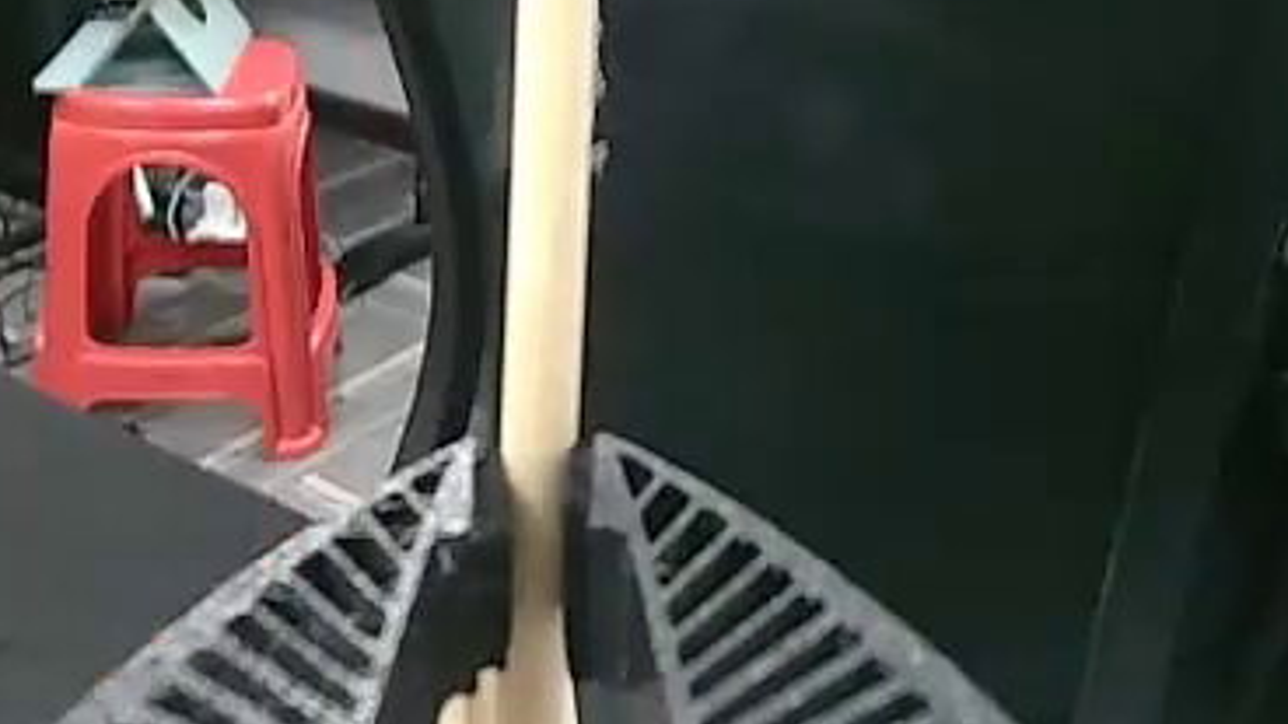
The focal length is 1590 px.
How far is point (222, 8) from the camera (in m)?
1.85
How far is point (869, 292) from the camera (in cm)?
64.0
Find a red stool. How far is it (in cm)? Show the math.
Position in the image: (246, 134)
Edges: (47, 233), (320, 250)
Size in pixels = √((320 - 47)² + (250 - 233)²) = 274 px
True size ≈ 29.0 cm
Depth = focal length · true size / size in pixels = 1590 · 29.0 / 274 = 168.3 cm
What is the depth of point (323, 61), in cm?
228.6
